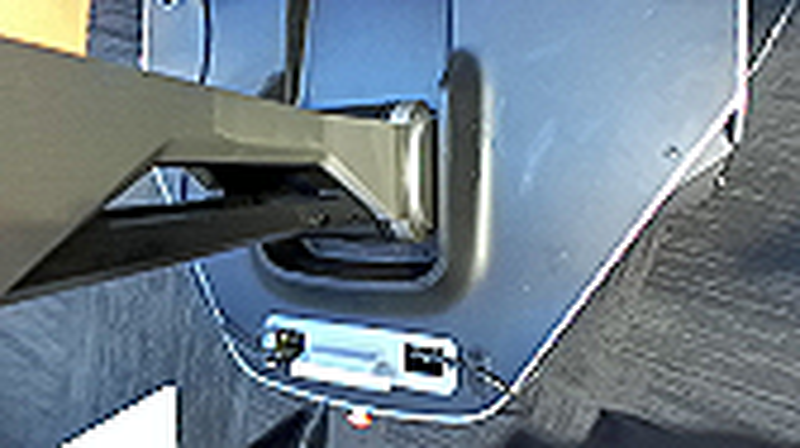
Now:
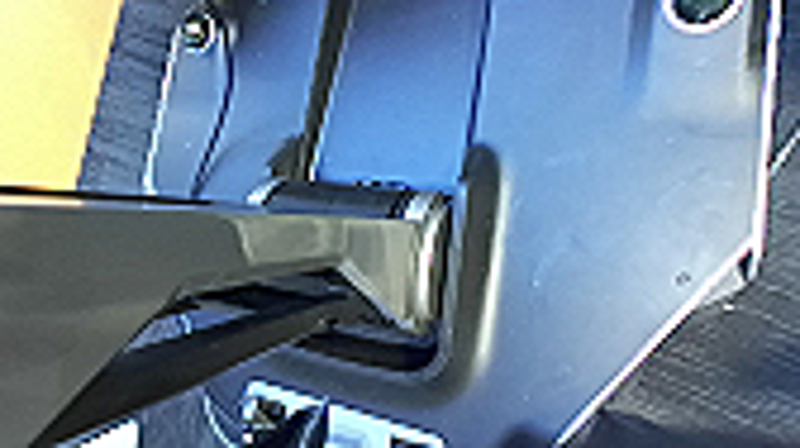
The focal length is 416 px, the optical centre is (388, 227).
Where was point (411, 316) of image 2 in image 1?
[406, 219]
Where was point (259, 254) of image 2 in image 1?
[238, 132]
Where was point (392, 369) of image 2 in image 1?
[397, 280]
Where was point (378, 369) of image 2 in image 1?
[383, 282]
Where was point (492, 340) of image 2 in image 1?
[490, 240]
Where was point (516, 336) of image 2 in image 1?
[512, 232]
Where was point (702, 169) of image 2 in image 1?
[681, 38]
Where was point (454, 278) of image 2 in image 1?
[446, 186]
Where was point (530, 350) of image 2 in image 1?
[527, 243]
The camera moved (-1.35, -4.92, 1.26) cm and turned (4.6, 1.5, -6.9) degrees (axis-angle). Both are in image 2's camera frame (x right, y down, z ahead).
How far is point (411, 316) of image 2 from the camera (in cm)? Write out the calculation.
In image 1: (406, 219)
Lens distortion: small
Corrected for the turn = (406, 219) rotated by (-4.6, -1.5, 6.9) degrees = (394, 254)
Disparity in y = 254 - 316 = -62 px
Pixels from centre = 254 - 227 = 27 px
Depth = (focal length * move down - pixels from centre * move ahead) / disparity = (416 * (-4.92) - 27 * 1.26) / (-62) = (-2046.72 - 34.02) / (-62) = -2080.74 / (-62) = 33.6 cm
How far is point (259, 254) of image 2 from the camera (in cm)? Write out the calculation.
In image 1: (238, 132)
Lens distortion: small
Corrected for the turn = (238, 132) rotated by (-4.6, -1.5, 6.9) degrees = (239, 148)
Disparity in y = 148 - 254 = -106 px
Pixels from centre = 148 - 227 = -79 px
Depth = (focal length * move down - pixels from centre * move ahead) / disparity = (416 * (-4.92) - (-79) * 1.26) / (-106) = (-2046.72 - (-99.54)) / (-106) = -1947.18 / (-106) = 18.4 cm
